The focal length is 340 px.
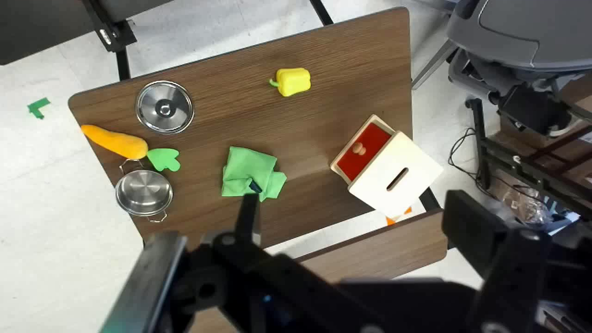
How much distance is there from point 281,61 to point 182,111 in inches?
7.69

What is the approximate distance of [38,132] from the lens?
46.27 inches

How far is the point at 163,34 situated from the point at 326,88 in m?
0.748

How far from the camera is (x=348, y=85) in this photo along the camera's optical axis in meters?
0.653

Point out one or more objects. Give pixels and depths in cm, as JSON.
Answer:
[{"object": "yellow pepper toy", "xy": [293, 82], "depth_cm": 59.3}, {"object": "green cloth", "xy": [249, 170], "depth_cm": 64.4}, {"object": "orange carrot toy", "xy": [115, 141], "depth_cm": 57.3}, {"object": "red drawer", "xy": [369, 153], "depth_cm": 66.3}]

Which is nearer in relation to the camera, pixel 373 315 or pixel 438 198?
pixel 373 315

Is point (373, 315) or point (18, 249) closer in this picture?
point (373, 315)

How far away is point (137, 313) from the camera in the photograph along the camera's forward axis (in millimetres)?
79

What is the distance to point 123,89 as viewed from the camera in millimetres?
567

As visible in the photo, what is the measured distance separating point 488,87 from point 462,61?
5.32 inches

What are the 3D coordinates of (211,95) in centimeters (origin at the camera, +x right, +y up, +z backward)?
(-15.2, 12.8, -60.3)

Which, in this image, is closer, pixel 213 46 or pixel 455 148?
pixel 213 46

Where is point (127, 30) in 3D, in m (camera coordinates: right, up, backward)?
(-0.247, 0.200, -0.496)

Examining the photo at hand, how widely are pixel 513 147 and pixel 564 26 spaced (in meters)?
0.982

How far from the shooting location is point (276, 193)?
0.695 m

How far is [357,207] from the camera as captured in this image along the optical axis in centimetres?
79.0

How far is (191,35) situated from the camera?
114.2cm

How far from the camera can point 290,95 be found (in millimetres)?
608
